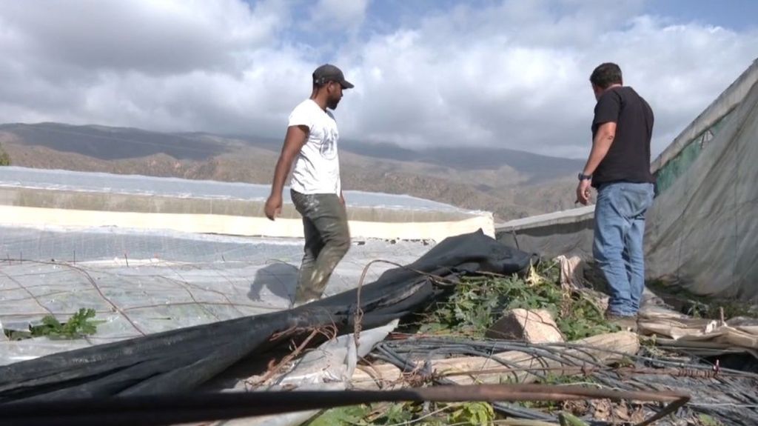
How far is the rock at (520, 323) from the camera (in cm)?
332.8
